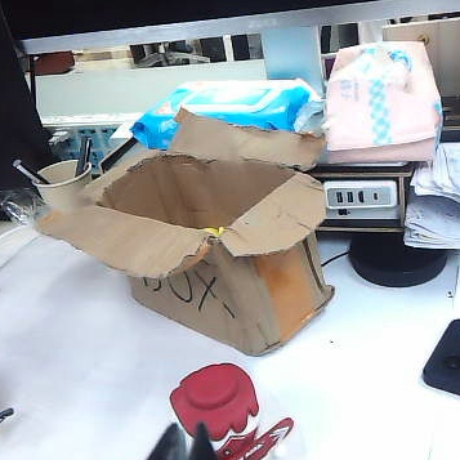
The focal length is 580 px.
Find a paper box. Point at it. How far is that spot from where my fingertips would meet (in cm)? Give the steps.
Where the fingertips would meet: at (191, 431), depth ~ 9.6 cm
Paper box: at (208, 188), depth ~ 62.2 cm
Ahead = object depth - fingertip depth = 62.2 - 9.6 = 52.6 cm
Right of the fingertips ~ -3.1 cm
Down from the fingertips ~ -5.2 cm
Distance = sqrt(ahead**2 + right**2 + down**2) = sqrt(52.6**2 + (-3.1)**2 + (-5.2)**2) = 52.9 cm
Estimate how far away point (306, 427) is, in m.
0.46
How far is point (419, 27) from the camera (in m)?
0.72
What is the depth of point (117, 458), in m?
0.46
